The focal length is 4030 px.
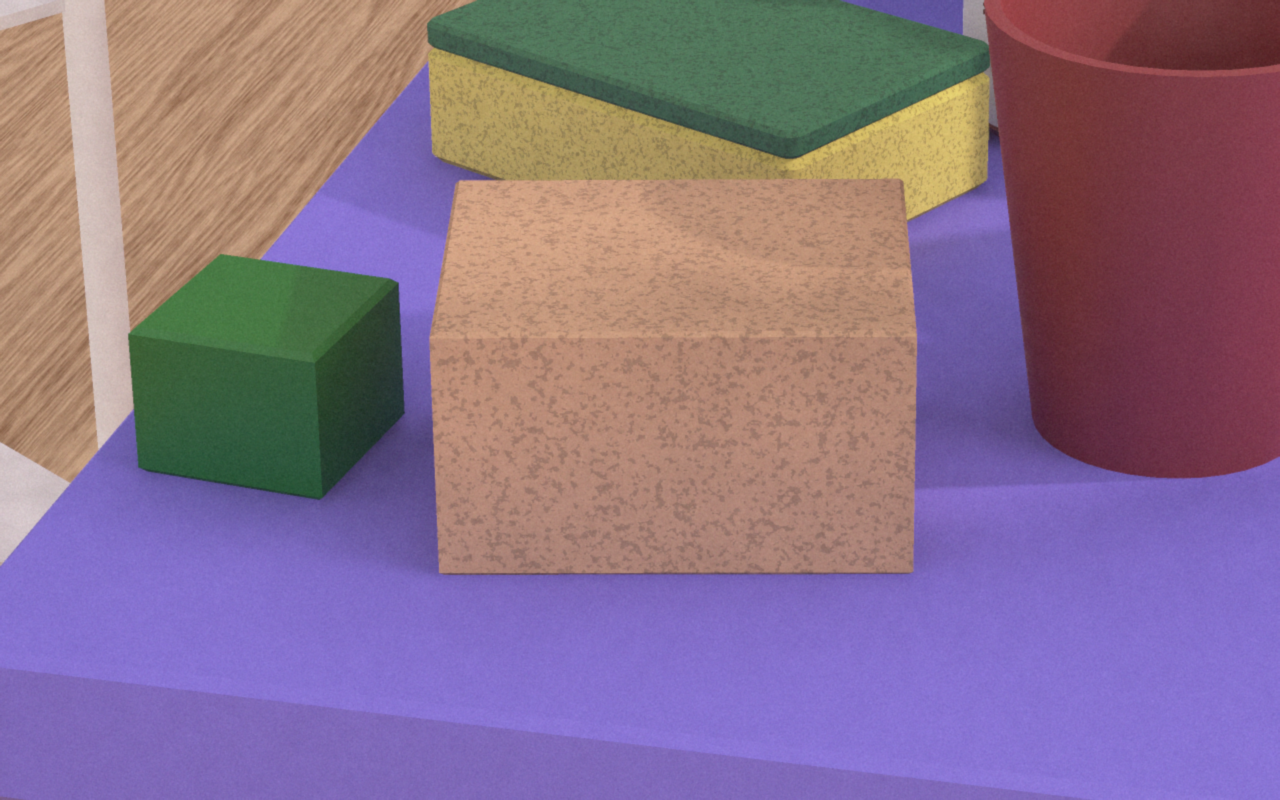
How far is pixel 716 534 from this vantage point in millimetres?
705

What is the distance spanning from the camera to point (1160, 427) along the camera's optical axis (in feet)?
2.41

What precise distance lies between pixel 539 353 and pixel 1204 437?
0.13m

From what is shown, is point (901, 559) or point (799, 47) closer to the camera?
point (901, 559)

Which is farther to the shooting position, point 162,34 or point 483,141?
point 162,34

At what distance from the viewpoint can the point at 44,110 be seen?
8.326ft

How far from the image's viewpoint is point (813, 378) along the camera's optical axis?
2.267 feet

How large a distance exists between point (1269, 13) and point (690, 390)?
0.14m

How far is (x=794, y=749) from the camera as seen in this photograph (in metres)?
0.66

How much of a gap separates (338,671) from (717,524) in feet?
0.24

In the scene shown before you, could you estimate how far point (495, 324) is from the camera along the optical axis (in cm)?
69.2

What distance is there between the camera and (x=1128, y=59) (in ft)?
2.50

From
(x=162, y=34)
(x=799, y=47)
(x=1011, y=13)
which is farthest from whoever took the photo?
(x=162, y=34)

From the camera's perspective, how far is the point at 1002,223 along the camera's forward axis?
2.778ft

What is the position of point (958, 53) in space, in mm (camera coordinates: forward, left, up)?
(845, -67, 73)

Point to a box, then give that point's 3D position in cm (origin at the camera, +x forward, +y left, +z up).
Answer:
[675,378], at (69.2, -0.6, 0.4)

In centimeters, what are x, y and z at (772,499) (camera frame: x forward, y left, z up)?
(70.1, -2.3, -1.7)

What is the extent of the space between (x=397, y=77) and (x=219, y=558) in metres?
1.88
